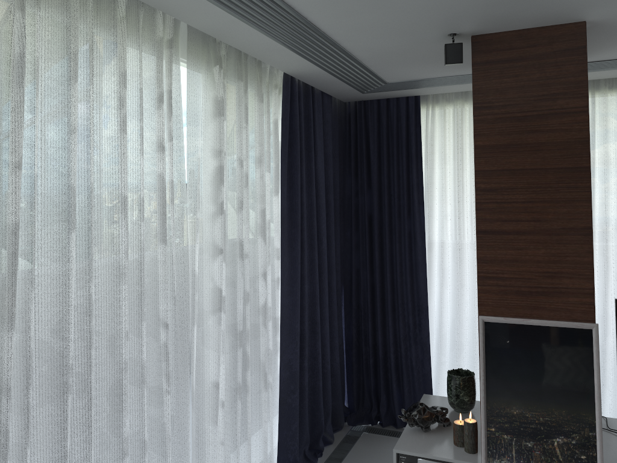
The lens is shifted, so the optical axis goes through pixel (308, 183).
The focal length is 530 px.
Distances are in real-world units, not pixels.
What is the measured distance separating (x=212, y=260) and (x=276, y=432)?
4.43 ft

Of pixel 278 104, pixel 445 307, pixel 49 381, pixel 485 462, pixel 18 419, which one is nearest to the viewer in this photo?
pixel 18 419

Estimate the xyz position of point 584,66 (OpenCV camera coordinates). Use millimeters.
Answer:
(1239, -529, 2386)

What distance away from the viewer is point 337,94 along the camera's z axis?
3973 mm

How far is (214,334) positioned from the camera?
2.52m

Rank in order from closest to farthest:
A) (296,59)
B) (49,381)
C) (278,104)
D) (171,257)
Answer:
(49,381)
(171,257)
(296,59)
(278,104)

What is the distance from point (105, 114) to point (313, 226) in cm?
193

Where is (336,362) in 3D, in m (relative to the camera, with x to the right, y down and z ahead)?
(0.21, 1.33, 3.99)

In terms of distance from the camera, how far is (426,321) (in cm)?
404

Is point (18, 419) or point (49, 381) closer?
point (18, 419)

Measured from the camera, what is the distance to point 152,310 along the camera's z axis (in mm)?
2179

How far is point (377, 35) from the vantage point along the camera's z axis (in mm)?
2562

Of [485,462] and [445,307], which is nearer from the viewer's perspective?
[485,462]

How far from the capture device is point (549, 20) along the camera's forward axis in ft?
7.81

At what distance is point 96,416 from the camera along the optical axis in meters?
1.93

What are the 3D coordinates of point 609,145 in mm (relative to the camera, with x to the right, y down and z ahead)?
(2084, -266, 3685)

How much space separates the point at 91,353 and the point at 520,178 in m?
1.95

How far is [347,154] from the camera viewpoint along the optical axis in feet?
14.1

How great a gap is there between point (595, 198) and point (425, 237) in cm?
120

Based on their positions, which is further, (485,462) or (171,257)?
(485,462)

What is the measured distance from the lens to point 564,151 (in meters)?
2.41

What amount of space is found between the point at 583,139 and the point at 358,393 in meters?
2.78

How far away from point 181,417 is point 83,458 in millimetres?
551
